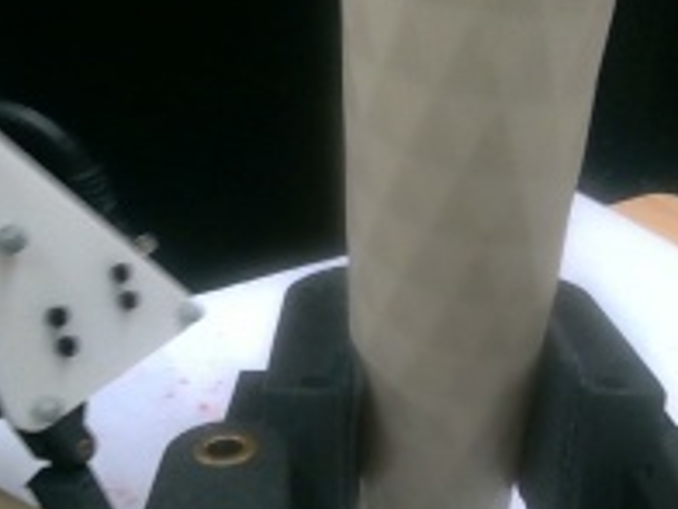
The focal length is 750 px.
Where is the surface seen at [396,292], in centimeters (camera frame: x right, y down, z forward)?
(0.6, 0.4, 7.8)

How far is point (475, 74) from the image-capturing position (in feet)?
0.21

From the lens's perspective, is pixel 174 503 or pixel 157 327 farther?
pixel 157 327

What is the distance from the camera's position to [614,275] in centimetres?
43.2

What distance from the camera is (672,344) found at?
1.226ft

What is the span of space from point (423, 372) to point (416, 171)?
23mm

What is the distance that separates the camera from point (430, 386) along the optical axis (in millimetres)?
82

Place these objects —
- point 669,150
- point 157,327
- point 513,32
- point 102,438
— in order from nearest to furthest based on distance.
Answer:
1. point 513,32
2. point 157,327
3. point 102,438
4. point 669,150

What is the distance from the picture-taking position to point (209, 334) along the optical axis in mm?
390

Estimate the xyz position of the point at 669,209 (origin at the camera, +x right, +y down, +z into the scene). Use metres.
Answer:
(0.242, -0.033, 0.545)

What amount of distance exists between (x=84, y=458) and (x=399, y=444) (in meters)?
0.18

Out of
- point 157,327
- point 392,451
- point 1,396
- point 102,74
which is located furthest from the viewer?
point 102,74

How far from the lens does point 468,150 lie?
2.66 inches

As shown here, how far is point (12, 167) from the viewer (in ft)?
0.48

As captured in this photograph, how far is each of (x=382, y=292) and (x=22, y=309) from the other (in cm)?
10.1

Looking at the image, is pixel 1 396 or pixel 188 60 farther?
pixel 188 60

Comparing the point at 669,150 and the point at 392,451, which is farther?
the point at 669,150

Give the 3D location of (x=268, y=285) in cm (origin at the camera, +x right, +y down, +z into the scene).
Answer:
(-4.0, 1.8, 43.0)

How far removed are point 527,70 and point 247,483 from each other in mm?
43

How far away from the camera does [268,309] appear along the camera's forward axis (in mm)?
408

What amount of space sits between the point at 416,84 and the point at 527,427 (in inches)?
1.80

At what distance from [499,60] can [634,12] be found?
136.5cm

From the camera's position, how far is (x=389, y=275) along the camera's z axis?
0.255 ft
